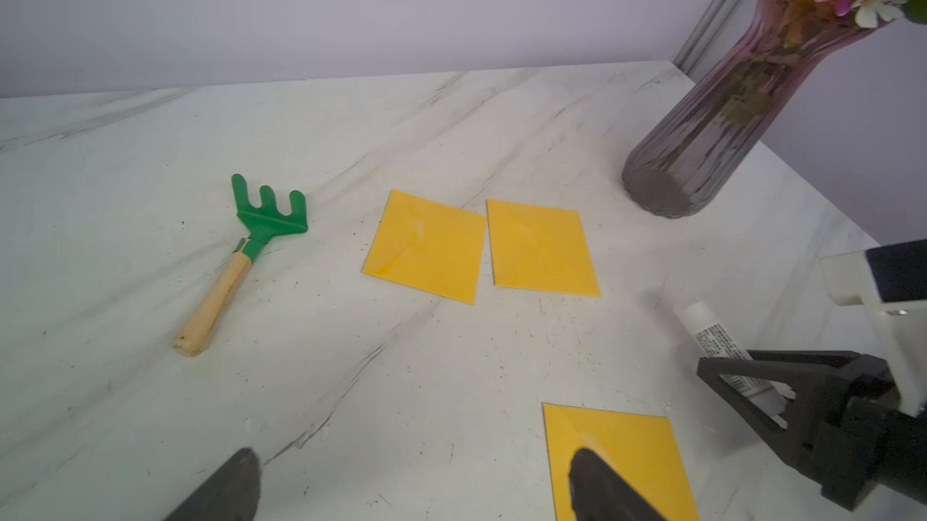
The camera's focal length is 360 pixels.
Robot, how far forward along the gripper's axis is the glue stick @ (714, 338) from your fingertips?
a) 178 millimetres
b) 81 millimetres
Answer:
a
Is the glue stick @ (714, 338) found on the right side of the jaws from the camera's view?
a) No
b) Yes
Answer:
b
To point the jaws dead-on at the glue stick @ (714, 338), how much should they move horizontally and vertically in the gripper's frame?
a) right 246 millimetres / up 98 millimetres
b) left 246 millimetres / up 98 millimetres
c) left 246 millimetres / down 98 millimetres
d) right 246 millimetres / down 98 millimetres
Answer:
d
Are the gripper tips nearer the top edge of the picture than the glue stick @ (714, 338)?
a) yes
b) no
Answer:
b
